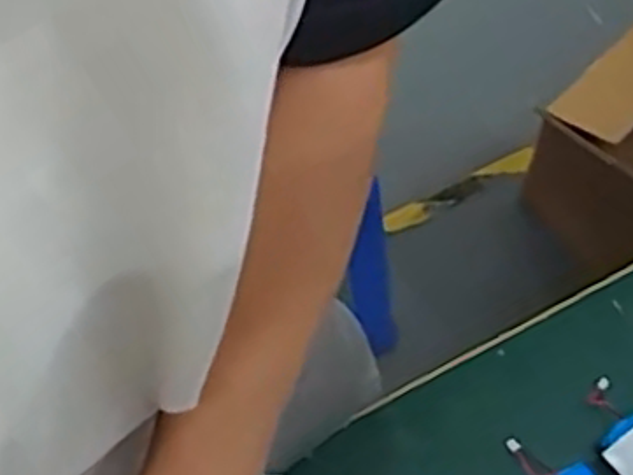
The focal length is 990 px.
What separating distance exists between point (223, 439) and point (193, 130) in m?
0.18

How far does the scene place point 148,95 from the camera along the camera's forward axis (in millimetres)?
266

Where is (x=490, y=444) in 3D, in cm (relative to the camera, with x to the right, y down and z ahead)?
(10.7, 12.7, 60.9)

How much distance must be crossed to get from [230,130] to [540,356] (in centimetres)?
40.9

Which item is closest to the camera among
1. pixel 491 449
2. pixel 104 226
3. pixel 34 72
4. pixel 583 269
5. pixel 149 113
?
pixel 34 72

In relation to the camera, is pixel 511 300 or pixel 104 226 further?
pixel 511 300

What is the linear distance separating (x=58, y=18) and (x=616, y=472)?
18.45 inches

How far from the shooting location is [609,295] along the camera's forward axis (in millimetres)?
674

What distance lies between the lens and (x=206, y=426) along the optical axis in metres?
0.42

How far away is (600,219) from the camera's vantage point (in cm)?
141.6

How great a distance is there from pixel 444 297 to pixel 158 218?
1.15 m

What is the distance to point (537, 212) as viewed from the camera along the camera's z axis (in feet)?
4.78

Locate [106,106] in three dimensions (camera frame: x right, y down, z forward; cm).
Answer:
(-5.6, -3.5, 26.2)

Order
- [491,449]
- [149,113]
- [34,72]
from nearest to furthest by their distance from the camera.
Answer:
[34,72], [149,113], [491,449]

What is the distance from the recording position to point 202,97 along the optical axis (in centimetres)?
27.6

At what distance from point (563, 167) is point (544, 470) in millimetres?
944

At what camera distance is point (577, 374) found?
0.64m

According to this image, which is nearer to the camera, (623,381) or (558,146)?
(623,381)

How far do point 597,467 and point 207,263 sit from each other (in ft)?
1.16

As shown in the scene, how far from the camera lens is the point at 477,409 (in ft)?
2.06

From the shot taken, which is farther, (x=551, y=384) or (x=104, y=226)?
(x=551, y=384)

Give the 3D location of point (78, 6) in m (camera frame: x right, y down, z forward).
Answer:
(-0.057, -0.055, 0.236)

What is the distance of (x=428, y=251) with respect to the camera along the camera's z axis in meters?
1.46
